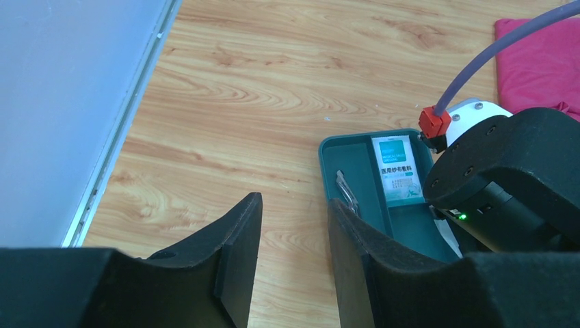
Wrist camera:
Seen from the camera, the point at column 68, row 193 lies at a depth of 413 millimetres.
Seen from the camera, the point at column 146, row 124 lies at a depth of 439 millimetres.
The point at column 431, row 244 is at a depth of 395 millimetres.
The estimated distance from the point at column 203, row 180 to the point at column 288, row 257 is 158 millimetres.
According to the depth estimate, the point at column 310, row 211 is 406 millimetres from the camera.
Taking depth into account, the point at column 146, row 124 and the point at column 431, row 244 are 443 millimetres apart.
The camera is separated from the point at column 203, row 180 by 415 millimetres.
